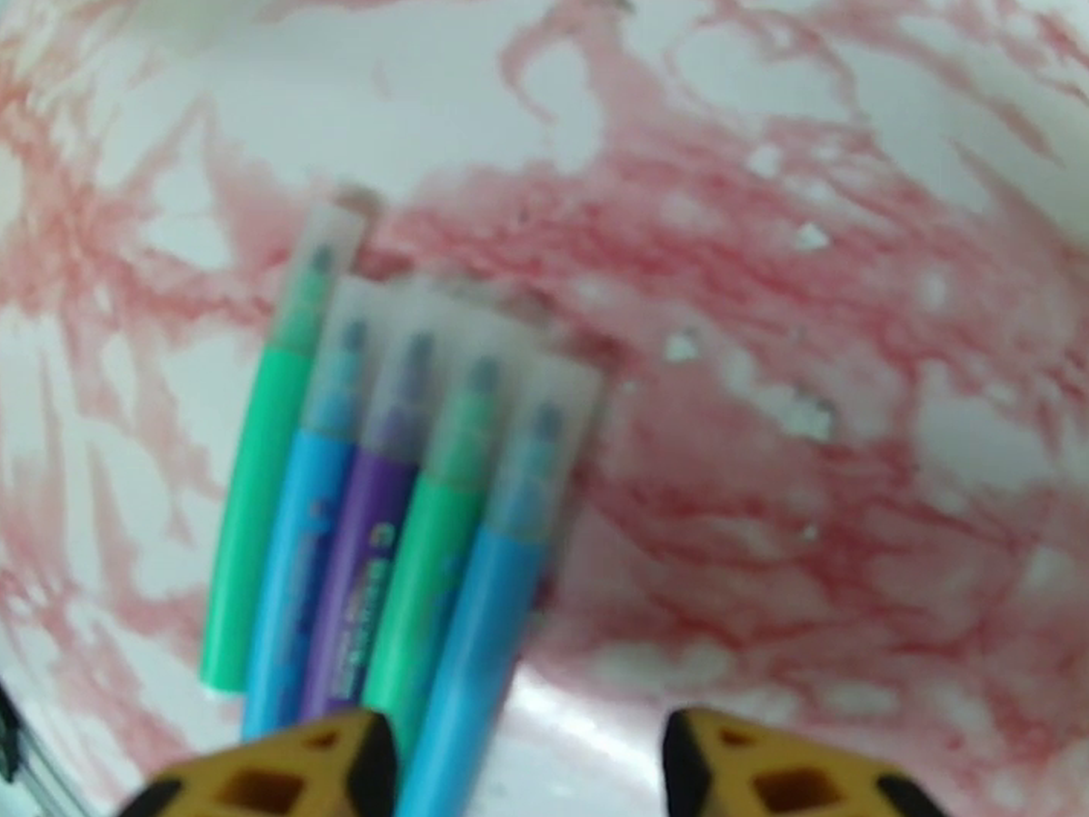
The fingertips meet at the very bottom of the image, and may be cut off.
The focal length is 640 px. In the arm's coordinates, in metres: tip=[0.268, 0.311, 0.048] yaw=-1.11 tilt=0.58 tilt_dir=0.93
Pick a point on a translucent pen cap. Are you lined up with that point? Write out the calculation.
Translucent pen cap: pixel (546, 435)
Spot straight below the gripper: (598, 665)
Error right in the picture ≈ -0.009 m
Error up in the picture ≈ 0.049 m
Picture right, in the arm's axes = (cos(yaw), sin(yaw)) = (cos(-1.11), sin(-1.11)) = (0.445, -0.896)
Picture up, in the arm's axes = (-sin(yaw), cos(yaw)) = (0.896, 0.445)
Move = error right * picture right + error up * picture up = -0.009 * (0.445, -0.896) + 0.049 * (0.896, 0.445) = (0.040, 0.030) m
Goal = tip + move = (0.268, 0.311) + (0.040, 0.030) = (0.308, 0.341) m
Distance to move = sqrt(0.040^2 + 0.030^2) = 0.050 m
Lined up (within 0.02 m)? 0.050 >= 0.02, so no
